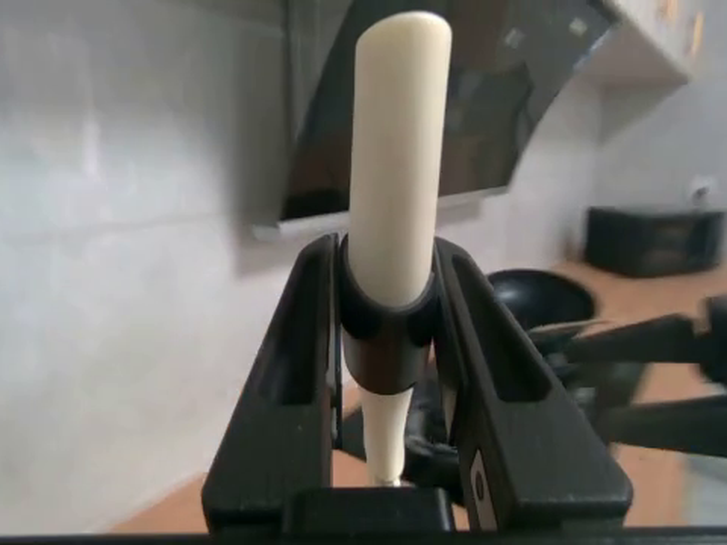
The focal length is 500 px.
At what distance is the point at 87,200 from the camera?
61.5cm

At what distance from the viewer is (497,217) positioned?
4.704 ft

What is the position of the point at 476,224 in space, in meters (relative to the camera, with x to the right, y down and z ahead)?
(0.301, -0.126, 1.340)

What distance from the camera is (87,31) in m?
0.584

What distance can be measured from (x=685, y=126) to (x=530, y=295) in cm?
118.6

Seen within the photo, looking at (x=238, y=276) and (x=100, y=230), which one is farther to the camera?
(x=238, y=276)

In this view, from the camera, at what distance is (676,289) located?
1.577 meters

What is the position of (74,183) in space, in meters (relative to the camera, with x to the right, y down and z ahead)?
(-0.358, -0.110, 0.601)

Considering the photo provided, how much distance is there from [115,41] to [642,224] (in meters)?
1.647

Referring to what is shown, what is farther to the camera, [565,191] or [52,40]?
[565,191]

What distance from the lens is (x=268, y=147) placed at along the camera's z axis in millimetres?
847

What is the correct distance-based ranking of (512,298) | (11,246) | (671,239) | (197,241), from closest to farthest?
(11,246) < (197,241) < (512,298) < (671,239)

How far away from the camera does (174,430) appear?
0.776 metres

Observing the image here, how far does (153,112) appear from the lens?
669 mm

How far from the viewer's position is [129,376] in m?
0.698

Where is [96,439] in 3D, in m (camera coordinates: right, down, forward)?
(-0.371, 0.233, 0.669)

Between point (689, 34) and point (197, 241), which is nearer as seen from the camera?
point (197, 241)

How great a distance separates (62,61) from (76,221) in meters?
0.189

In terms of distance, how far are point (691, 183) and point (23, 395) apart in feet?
7.093

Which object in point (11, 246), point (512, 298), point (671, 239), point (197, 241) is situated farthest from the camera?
point (671, 239)

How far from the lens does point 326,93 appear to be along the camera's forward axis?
0.626 metres

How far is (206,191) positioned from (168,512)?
481mm

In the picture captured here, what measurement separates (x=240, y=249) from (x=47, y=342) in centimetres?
32.2
